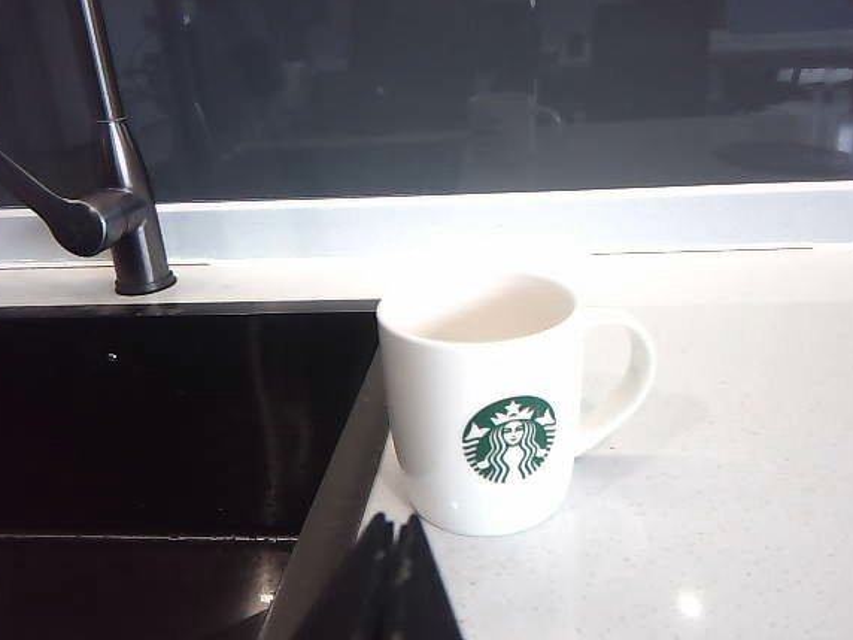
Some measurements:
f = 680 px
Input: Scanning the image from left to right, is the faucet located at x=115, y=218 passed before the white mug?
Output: yes
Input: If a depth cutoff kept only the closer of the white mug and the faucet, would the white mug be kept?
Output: yes
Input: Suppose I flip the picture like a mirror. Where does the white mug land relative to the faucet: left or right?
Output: left
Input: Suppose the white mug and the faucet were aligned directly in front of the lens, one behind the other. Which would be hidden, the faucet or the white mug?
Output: the faucet
